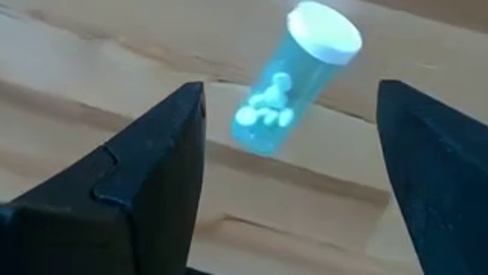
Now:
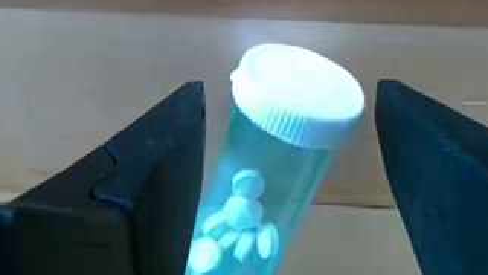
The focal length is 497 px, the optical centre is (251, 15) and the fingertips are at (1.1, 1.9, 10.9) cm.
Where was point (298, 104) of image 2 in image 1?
[323, 38]
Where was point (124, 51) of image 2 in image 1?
out of view
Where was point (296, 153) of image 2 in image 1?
[315, 65]
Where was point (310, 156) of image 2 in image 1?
[322, 67]
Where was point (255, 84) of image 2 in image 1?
[301, 22]
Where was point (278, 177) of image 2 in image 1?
[299, 81]
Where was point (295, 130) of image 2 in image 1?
[318, 54]
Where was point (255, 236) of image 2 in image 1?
[279, 113]
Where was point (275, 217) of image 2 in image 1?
[292, 105]
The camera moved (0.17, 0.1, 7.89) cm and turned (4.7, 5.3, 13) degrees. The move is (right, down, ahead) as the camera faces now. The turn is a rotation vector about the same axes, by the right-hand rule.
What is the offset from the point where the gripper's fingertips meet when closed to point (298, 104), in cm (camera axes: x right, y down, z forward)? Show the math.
Same point in image 1: (323, 38)
Lens distortion: small
With the camera's turn undone = (323, 38) rotated by (-4.7, -5.3, -13) degrees = (285, 67)
Disparity in y = 67 - 104 = -37 px
Pixels from centre = 67 - 15 = 52 px
Depth = (focal length * move down - pixels from centre * move ahead) / disparity = (497 * 0.1 - 52 * 7.89) / (-37) = (49.7 - 410.28) / (-37) = -360.58 / (-37) = 9.7 cm
Right of the camera = (x - centre x) * depth / focal length = (298 - 251) * 9.7 / 497 = 0.9 cm
Down from the camera = (y - centre y) * depth / focal length = (104 - 15) * 9.7 / 497 = 1.7 cm
Offset = (right, down, depth) - fingertips = (0.9, 1.7, 9.7) - (1.1, 1.9, 10.9) = (-0.2, -0.2, -1.2) cm
Between the fingers? yes
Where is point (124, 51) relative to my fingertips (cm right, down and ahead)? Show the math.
Same point in image 1: out of view, so can't triangulate
Depth by eye ≈ 11.4 cm
Right of the camera = (x - centre x) * depth / focal length = (124 - 251) * 11.4 / 497 = -2.9 cm
Down from the camera = (y - centre y) * depth / focal length = (51 - 15) * 11.4 / 497 = 0.8 cm
Offset = (right, down, depth) - fingertips = (-2.9, 0.8, 11.4) - (1.1, 1.9, 10.9) = (-4.0, -1.1, 0.5) cm
Between the fingers? maybe
